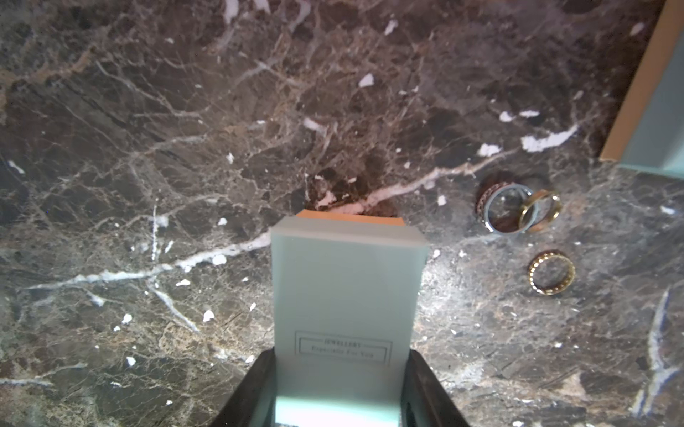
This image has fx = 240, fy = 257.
Q1. Answer this for the image: the spot at (446, 349) closer to the camera than the spot at (401, 91)? Yes or no?
A1. no

Q2. How far away from the viewer does the spot at (417, 88) sit? Report lengths in millimetres.
A2. 101 mm

Q3. What depth does the camera see the spot at (591, 366) at? Report lengths in millimetres.
A3. 125 mm

Q4. How far is the spot at (446, 349) from the spot at (591, 366)? Report lengths in millimetres.
A4. 74 mm

Q5. Estimate depth: the spot at (99, 325). Report lengths in millimetres.
A5. 153 mm

Q6. Looking at this photo, what's the depth of the spot at (145, 383)? Report lengths in millimetres.
A6. 161 mm

Q7. The spot at (100, 104) closer than 49 mm to the lens? Yes or no?
A7. no

